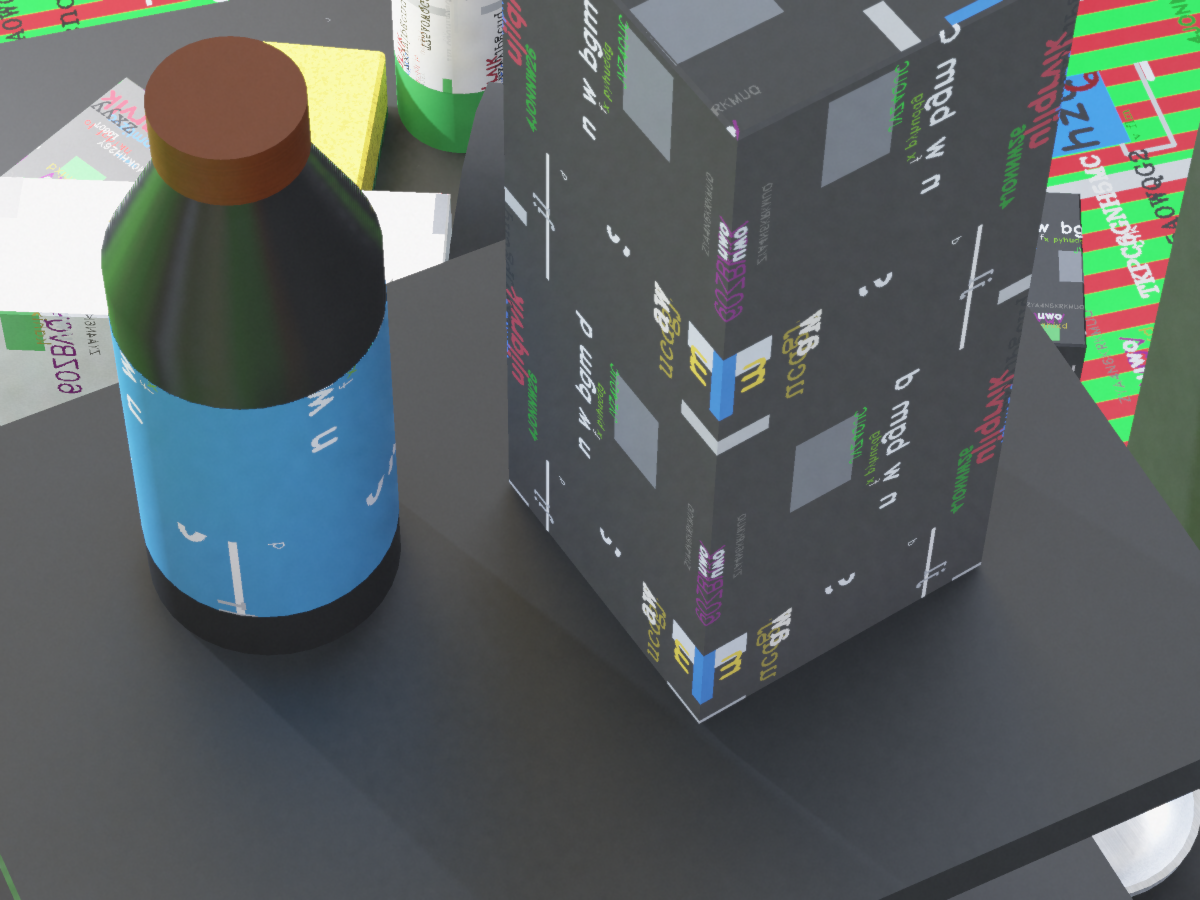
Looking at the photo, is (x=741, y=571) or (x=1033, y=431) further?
(x=1033, y=431)

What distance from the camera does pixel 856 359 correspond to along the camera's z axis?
26.87 inches

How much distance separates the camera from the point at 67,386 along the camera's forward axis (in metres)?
1.235

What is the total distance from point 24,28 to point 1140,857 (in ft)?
4.495

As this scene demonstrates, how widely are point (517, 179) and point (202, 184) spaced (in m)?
0.071

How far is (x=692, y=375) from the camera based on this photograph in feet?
2.198

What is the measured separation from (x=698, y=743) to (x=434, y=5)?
827mm

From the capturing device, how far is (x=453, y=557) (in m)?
0.781

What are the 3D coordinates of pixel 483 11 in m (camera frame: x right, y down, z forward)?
(-0.050, -0.187, 1.541)

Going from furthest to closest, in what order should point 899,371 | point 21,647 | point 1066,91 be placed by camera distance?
point 1066,91, point 21,647, point 899,371

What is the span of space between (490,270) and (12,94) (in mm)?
847

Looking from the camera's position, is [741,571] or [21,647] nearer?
[741,571]

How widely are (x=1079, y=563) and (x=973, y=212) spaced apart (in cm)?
13.7

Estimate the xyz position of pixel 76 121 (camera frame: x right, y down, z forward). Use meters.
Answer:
(-0.209, -0.131, 1.445)

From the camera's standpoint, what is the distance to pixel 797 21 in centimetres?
61.9

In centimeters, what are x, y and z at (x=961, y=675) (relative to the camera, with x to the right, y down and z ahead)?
(7.7, 4.8, 76.5)

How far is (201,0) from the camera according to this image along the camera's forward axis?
8.389 feet

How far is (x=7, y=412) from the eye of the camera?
124.9 centimetres

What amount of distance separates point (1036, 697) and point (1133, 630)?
0.028m

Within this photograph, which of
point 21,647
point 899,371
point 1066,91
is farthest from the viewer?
point 1066,91

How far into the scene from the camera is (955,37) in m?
0.621

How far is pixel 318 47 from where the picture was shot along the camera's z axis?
1.594 meters
